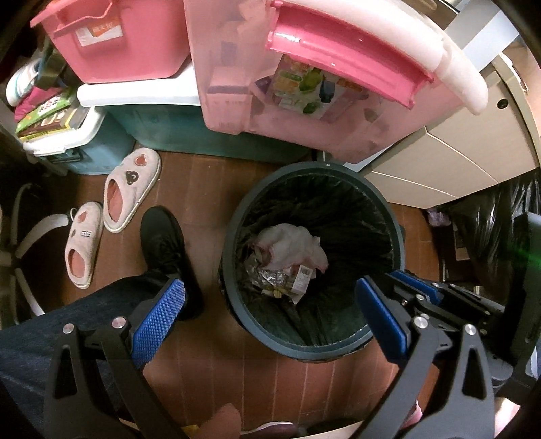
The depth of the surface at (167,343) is 44.7 centimeters.
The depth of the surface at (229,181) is 56.4 centimeters.
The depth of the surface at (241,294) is 23.6 centimeters.
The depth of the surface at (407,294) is 12.7 centimeters.
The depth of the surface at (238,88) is 16.3 centimeters.
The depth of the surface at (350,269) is 38.9 centimeters.
